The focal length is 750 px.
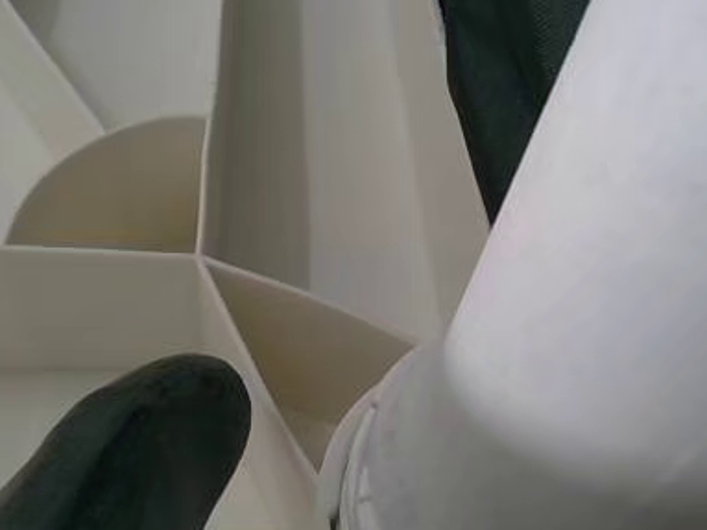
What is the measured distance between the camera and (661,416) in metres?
0.056

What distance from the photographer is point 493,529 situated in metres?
0.067

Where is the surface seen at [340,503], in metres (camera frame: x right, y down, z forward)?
(-0.002, 0.029, 0.089)

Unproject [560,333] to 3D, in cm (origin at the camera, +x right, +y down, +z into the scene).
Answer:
(1.6, 0.5, 5.7)

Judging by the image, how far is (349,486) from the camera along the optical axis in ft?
0.288

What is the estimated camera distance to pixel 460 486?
0.067 metres

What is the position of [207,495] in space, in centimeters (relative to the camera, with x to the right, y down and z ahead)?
(-1.7, 2.6, 8.5)

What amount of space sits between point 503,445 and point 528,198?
2.1 centimetres

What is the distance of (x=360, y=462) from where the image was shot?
87 millimetres

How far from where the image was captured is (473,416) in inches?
2.54

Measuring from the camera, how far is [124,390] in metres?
0.079

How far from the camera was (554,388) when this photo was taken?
5.8 centimetres

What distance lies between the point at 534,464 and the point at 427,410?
1.5 cm

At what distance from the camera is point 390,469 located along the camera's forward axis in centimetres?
7.9
